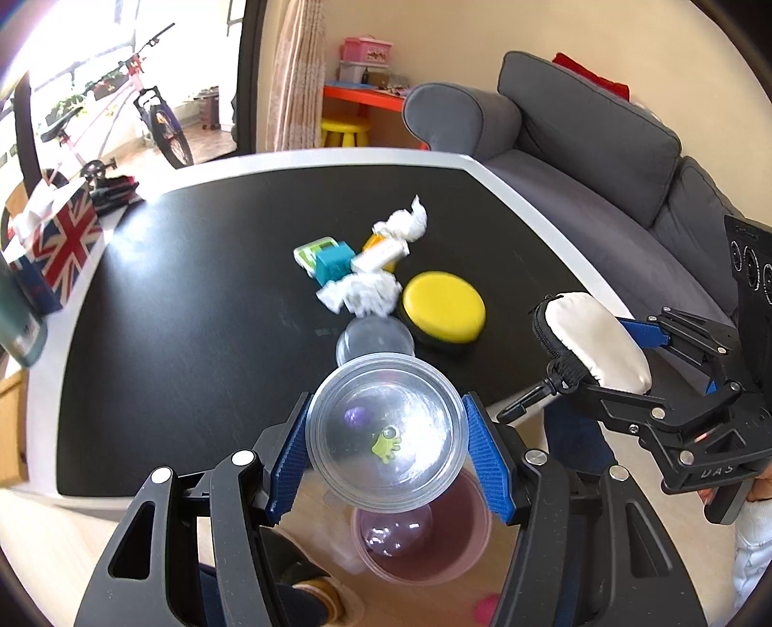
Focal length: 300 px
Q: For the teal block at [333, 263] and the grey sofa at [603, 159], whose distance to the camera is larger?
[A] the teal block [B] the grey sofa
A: B
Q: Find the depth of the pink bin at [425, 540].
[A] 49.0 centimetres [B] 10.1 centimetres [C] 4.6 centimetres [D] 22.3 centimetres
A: A
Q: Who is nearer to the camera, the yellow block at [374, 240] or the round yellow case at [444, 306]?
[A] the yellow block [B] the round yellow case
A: B
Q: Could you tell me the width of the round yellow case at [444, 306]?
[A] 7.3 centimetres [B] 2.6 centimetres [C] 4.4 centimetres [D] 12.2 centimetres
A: A
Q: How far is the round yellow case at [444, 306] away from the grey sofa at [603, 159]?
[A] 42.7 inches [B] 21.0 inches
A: A
